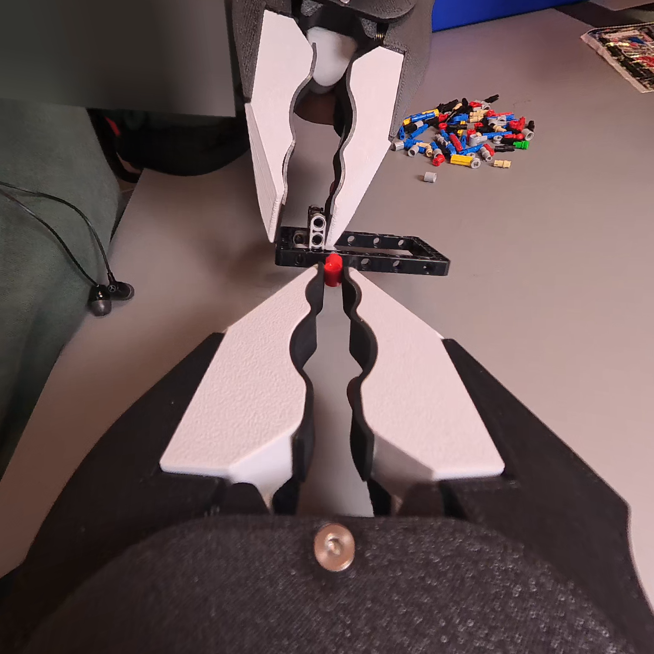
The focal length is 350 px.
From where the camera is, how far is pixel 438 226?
0.247 m

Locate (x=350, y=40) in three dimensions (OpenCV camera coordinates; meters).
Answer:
(0.013, -0.149, 0.171)

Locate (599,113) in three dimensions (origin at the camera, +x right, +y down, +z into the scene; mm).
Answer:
(244, -190, 291)

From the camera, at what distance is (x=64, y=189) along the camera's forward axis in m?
0.251

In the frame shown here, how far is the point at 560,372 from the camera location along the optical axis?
0.564 ft

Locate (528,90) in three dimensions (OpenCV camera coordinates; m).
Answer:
(0.209, -0.245, 0.337)

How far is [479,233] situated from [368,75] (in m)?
0.127

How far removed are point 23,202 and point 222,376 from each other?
0.239 metres

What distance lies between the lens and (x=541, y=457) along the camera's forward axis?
0.066m

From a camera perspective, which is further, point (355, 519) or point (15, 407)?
point (15, 407)

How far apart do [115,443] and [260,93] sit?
0.510 feet

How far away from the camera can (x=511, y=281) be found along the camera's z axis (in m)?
0.207

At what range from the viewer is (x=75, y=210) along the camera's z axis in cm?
25.6

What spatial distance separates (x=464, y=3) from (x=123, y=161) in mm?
504

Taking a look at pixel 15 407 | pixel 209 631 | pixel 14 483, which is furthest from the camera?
pixel 15 407

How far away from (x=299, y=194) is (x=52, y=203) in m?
0.177

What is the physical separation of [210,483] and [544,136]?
36.2 centimetres

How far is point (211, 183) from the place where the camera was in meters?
0.337

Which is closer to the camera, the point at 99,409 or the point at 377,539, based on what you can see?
the point at 377,539

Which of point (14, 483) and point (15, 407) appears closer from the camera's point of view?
point (14, 483)

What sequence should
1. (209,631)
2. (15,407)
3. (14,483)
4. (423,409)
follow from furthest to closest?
1. (15,407)
2. (14,483)
3. (423,409)
4. (209,631)

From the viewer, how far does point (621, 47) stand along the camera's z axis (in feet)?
1.154

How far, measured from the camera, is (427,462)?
6.6cm
